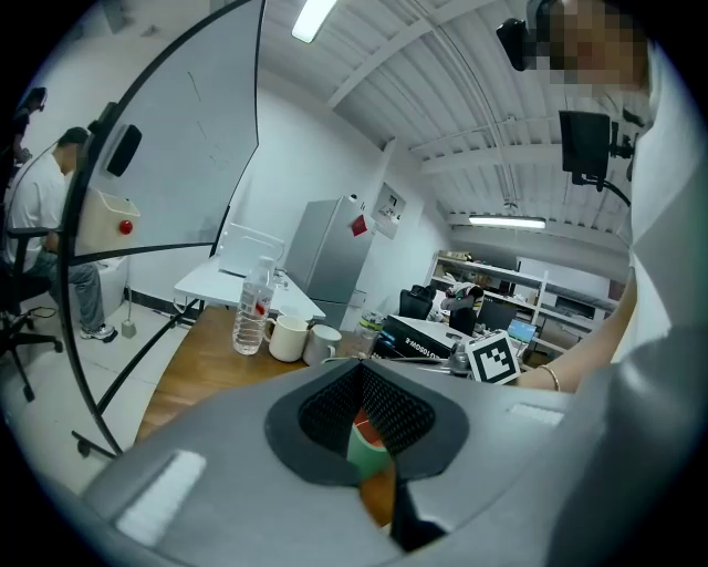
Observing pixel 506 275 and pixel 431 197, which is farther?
pixel 431 197

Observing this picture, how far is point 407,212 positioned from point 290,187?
1.67 metres

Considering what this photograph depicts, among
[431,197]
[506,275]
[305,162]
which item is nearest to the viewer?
[305,162]

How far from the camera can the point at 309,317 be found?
48.5cm

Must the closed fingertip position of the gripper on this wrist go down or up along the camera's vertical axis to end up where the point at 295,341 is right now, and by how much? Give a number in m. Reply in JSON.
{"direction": "down", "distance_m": 0.090}

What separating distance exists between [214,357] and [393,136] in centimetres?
297.4

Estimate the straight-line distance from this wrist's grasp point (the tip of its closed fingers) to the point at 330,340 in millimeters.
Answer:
294

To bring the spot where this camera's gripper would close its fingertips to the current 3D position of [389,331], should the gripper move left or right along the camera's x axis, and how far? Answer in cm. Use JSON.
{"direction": "right", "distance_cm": 10.9}

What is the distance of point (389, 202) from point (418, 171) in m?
0.97

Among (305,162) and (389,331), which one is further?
(305,162)

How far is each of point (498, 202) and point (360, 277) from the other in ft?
9.39

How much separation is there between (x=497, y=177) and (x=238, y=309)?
3276 millimetres

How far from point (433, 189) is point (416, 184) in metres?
0.73

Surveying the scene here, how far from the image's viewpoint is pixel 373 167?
1980mm

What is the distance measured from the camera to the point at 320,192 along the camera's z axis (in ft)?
5.52

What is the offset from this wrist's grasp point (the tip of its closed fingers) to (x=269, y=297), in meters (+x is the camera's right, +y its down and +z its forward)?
(-0.194, -0.018, 0.226)

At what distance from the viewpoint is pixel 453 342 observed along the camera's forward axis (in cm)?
45.8

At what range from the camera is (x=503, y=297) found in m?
2.09

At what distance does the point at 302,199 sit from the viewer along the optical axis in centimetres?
160.2

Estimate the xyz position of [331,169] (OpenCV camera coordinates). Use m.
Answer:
(-0.279, -1.265, 1.690)

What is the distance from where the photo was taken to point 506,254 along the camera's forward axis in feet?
9.50

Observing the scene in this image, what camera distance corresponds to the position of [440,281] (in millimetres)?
3185

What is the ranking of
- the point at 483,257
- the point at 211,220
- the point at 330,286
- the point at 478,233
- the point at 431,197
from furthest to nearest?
the point at 483,257
the point at 478,233
the point at 431,197
the point at 330,286
the point at 211,220

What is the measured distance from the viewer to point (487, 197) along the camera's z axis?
2.34 metres

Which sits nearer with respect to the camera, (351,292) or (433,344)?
(433,344)

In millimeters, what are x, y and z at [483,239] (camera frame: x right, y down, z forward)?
(2779, -892, 3050)

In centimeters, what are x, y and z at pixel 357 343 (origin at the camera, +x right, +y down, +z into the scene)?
(0.6, 16.9, 43.2)
